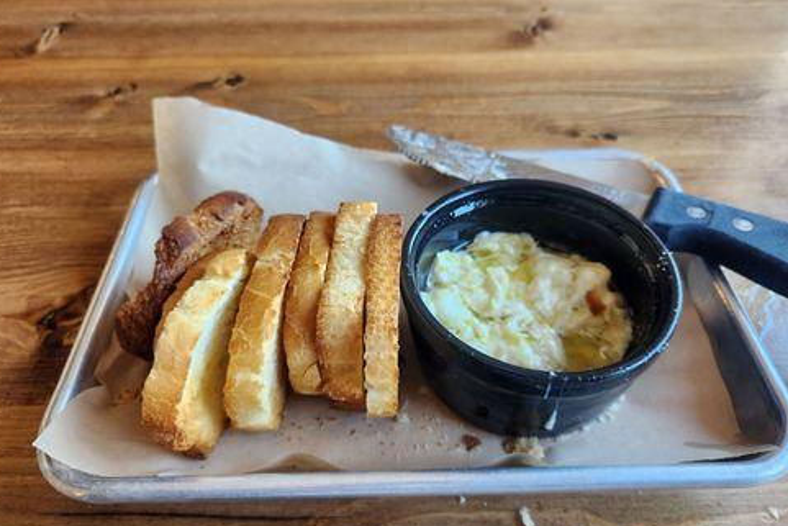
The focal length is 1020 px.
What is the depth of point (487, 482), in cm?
30.1
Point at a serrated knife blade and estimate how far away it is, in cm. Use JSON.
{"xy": [495, 166], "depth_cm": 39.2}
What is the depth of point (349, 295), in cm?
31.9
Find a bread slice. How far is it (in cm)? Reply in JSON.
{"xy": [262, 331], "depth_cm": 31.3}
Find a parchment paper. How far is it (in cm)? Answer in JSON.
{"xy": [423, 423], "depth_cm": 32.6}
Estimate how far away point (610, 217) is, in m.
0.349
